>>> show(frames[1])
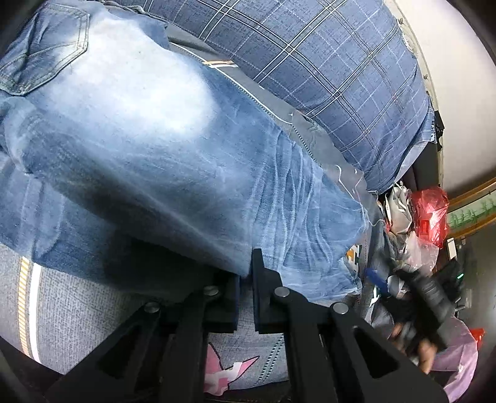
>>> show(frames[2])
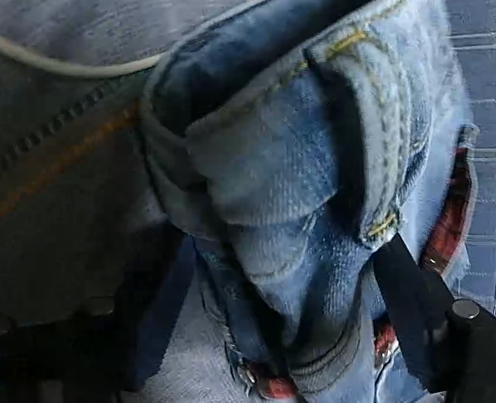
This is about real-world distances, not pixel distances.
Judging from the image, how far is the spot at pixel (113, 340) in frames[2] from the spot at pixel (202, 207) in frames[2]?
From the spot at pixel (113, 340) in frames[2] to the spot at pixel (202, 207) in frames[2] it is 37 millimeters.
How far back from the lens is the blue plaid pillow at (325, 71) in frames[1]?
Seen from the camera, the blue plaid pillow at (325, 71) in frames[1] lies at a depth of 316 millimeters.
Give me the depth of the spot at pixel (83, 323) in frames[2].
Along the camera's viewing axis, the spot at pixel (83, 323) in frames[2] is 77 millimeters out.
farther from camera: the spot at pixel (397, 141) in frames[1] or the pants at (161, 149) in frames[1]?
Between the spot at pixel (397, 141) in frames[1] and the pants at (161, 149) in frames[1], the more distant from the lens is the spot at pixel (397, 141) in frames[1].
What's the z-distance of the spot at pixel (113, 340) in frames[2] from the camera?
In camera coordinates, the spot at pixel (113, 340) in frames[2] has a depth of 74 millimeters.
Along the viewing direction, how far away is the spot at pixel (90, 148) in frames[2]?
The spot at pixel (90, 148) in frames[2] sits 92 millimeters from the camera.
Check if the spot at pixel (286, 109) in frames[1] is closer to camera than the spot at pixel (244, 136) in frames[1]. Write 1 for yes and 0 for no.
0
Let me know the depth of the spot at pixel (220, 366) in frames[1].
The depth at the spot at pixel (220, 366) in frames[1] is 114 millimeters.
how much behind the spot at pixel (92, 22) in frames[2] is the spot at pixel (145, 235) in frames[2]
From the camera, the spot at pixel (145, 235) in frames[2] is more distant than the spot at pixel (92, 22) in frames[2] by 25 millimeters.
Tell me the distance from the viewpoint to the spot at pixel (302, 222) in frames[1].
The depth of the spot at pixel (302, 222) in frames[1] is 174 millimeters.
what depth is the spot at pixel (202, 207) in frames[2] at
The distance from the camera to the spot at pixel (202, 207) in frames[2] is 88 millimeters.
